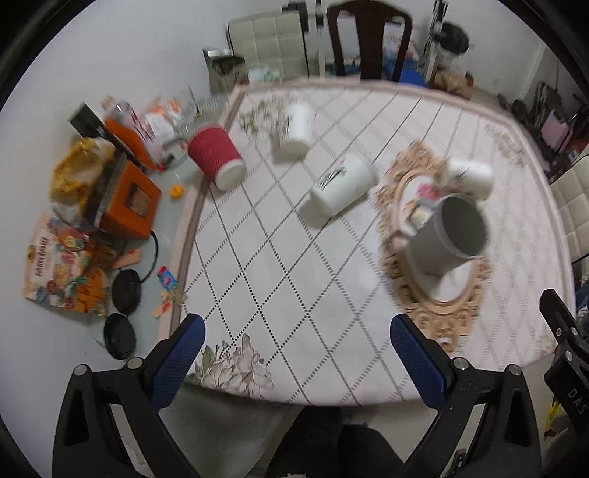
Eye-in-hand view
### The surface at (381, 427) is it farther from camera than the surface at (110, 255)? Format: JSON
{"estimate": true}

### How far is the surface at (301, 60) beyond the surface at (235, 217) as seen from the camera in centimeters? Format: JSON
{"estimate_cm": 53.7}

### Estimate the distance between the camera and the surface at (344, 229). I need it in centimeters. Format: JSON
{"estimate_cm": 32.9}

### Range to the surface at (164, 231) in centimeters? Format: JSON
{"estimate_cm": 37.5}

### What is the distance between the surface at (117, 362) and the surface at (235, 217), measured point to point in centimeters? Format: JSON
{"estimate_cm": 37.9}

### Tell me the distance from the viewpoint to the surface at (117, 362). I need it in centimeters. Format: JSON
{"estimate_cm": 29.8}

